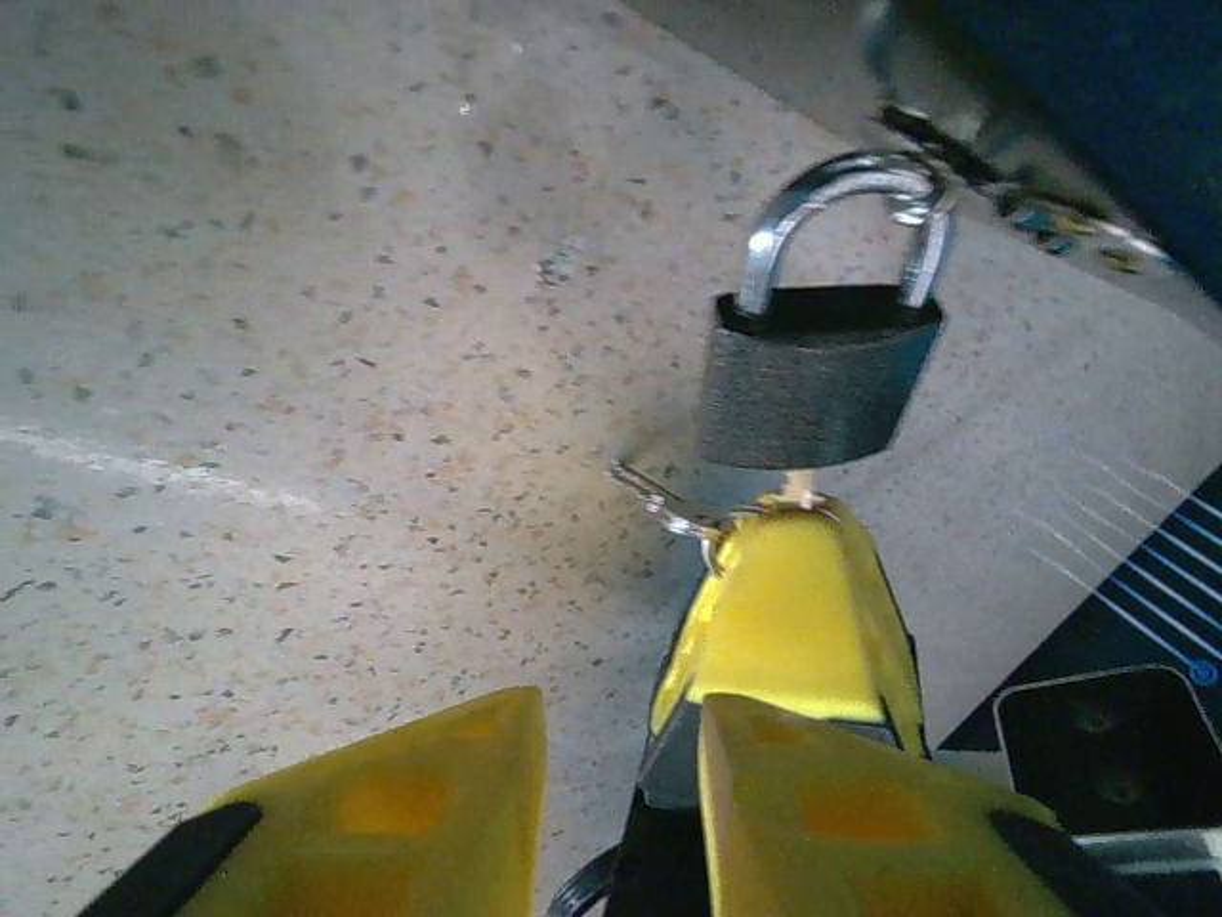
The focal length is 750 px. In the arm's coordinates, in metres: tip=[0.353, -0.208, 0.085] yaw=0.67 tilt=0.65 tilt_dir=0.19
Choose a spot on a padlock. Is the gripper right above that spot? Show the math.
Padlock: at (821, 392)
Where the gripper would land: (402, 419)
Error right in the image ~ 0.044 m
Error up in the image ~ 0.024 m
Image right, in the arm's axes = (cos(yaw), sin(yaw)) = (cos(0.67), sin(0.67)) = (0.784, 0.621)
Image up, in the arm's axes = (-sin(yaw), cos(yaw)) = (-0.621, 0.784)
Move = error right * image right + error up * image up = 0.044 * (0.784, 0.621) + 0.024 * (-0.621, 0.784) = (0.020, 0.046) m
Goal = tip + move = (0.353, -0.208) + (0.020, 0.046) = (0.373, -0.162) m
Distance to move = sqrt(0.020**2 + 0.046**2) = 0.050 m
Lined up (within 0.02 m)? 0.050 >= 0.02, so no
